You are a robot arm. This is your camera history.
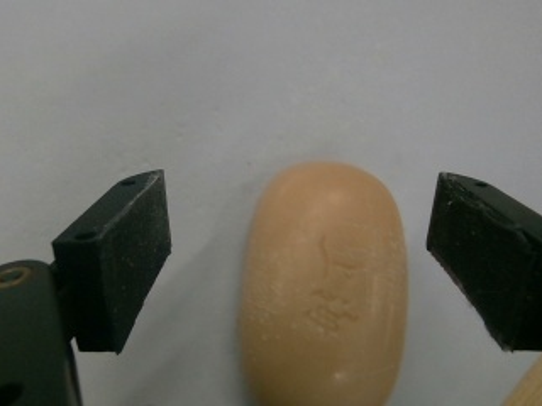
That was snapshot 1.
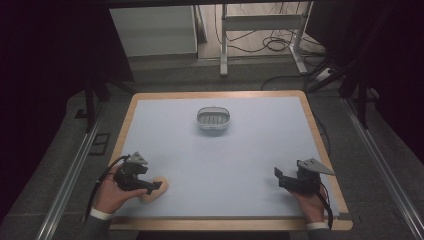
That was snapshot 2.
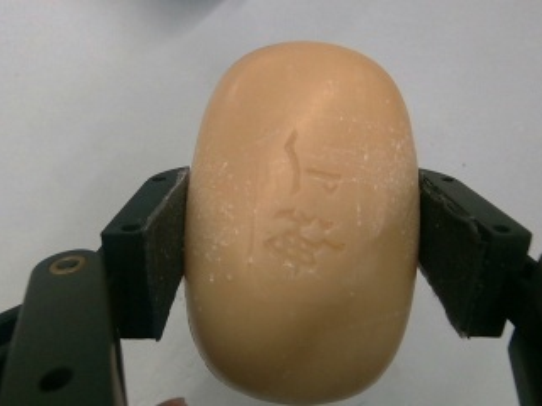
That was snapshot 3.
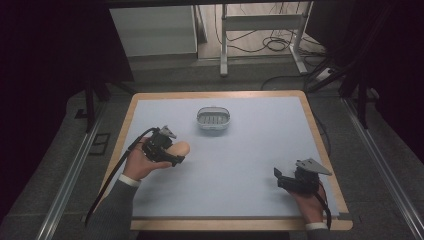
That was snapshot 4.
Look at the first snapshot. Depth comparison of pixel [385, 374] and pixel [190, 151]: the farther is pixel [190, 151].
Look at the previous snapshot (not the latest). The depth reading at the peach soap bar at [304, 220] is 78 millimetres.
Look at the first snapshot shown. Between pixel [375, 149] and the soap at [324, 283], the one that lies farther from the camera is pixel [375, 149].
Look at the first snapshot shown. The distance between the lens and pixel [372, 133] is 162 millimetres.
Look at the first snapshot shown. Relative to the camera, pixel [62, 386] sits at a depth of 49 millimetres.
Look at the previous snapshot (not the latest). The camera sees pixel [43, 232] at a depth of 186 millimetres.
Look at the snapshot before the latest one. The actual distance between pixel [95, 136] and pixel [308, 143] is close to 157 millimetres.
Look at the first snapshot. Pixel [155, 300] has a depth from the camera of 139 millimetres.
